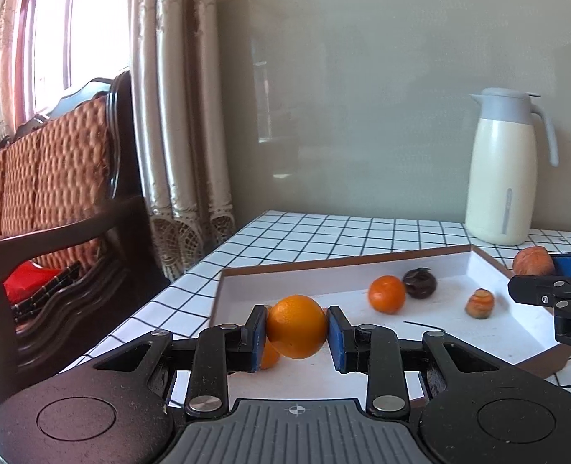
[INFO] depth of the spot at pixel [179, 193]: 0.646m
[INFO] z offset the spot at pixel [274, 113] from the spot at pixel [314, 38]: 0.092m
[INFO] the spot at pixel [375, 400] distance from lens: 0.061m
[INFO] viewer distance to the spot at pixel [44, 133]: 0.839m
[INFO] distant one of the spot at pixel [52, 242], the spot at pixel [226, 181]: the spot at pixel [226, 181]
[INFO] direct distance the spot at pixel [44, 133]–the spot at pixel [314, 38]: 0.971m
